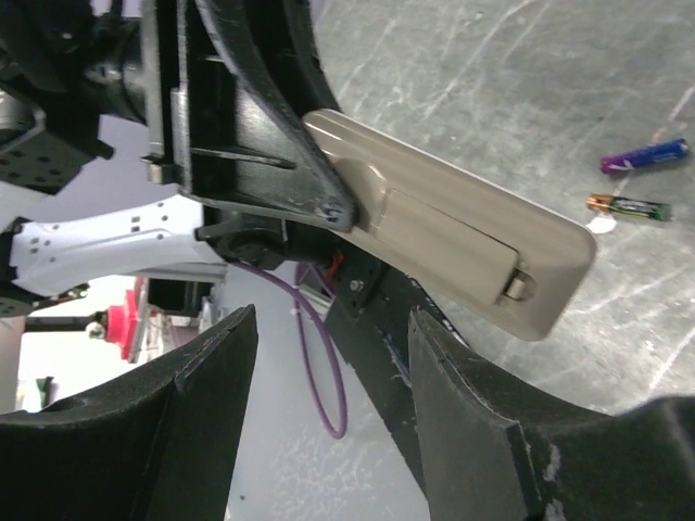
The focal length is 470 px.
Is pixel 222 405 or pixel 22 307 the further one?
pixel 22 307

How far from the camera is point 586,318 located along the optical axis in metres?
0.29

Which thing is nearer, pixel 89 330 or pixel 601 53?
pixel 601 53

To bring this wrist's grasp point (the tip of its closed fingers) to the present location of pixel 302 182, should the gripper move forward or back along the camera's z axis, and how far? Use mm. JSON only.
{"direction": "forward", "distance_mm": 50}

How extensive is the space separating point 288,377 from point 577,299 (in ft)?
1.27

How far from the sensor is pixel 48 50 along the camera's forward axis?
0.23 meters

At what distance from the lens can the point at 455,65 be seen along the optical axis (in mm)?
405

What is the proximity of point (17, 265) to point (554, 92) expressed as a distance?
487 millimetres

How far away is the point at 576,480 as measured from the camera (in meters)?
0.04

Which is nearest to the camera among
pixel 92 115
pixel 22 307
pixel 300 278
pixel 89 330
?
pixel 92 115

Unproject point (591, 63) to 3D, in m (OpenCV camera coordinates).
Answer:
(0.157, -0.127, 0.301)

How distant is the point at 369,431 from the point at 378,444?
0.053 feet

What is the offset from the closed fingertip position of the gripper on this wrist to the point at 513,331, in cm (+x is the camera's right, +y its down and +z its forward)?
(7.0, 1.0, 3.3)

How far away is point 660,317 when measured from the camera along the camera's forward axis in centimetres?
25.2

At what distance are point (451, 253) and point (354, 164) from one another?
5.3 cm

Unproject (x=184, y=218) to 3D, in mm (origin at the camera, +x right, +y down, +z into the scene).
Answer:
(-152, -39, 437)

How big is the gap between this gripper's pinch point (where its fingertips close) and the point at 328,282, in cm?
37.4

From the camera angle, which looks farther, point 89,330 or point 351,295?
point 89,330

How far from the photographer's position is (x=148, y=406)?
0.07 m

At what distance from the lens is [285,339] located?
2.001ft

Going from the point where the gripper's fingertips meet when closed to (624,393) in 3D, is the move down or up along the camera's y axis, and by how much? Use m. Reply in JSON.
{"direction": "down", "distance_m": 0.057}

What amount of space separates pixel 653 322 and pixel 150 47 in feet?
0.94

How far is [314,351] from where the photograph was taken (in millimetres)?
544

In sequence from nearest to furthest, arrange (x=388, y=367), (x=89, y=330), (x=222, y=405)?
1. (x=222, y=405)
2. (x=388, y=367)
3. (x=89, y=330)

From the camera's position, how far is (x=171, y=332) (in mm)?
874

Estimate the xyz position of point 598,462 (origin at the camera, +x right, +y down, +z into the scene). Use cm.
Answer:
(2.2, 1.8, 4.1)

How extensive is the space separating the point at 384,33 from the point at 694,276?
0.39m
